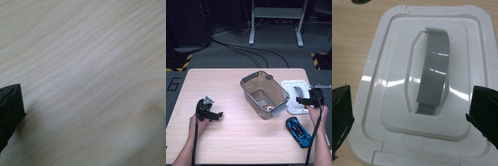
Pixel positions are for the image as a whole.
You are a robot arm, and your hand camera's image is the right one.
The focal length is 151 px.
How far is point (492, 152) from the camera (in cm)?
14.9
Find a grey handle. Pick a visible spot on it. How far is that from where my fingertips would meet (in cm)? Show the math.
Where the fingertips would meet: pixel (409, 91), depth ≈ 11.2 cm
Grey handle: pixel (434, 77), depth ≈ 15.6 cm
Forward = object depth − fingertip depth = 15.6 − 11.2 = 4.4 cm
Right of the fingertips ≈ 3.0 cm
Down from the fingertips ≈ -1.2 cm
Distance = √(forward² + right² + down²) = √(4.4² + 3.0² + (-1.2)²) = 5.5 cm
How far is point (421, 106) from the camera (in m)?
0.169
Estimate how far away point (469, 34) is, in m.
0.219
